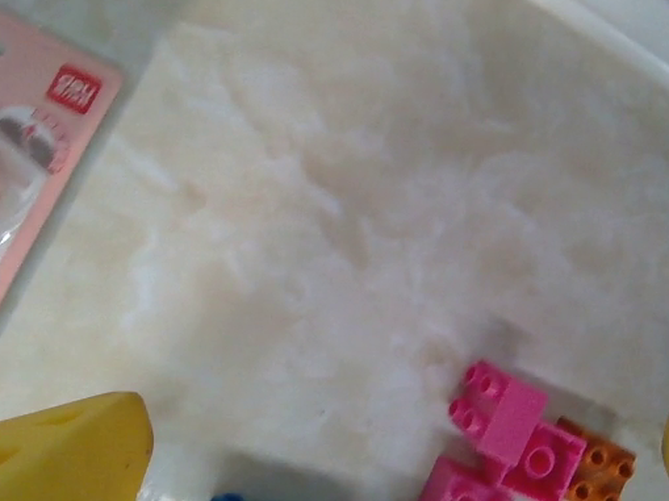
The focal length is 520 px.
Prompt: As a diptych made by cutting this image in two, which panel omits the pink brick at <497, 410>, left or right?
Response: left

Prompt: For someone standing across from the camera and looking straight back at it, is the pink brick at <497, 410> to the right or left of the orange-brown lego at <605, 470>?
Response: right

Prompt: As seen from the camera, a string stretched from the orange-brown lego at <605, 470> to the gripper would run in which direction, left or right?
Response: left

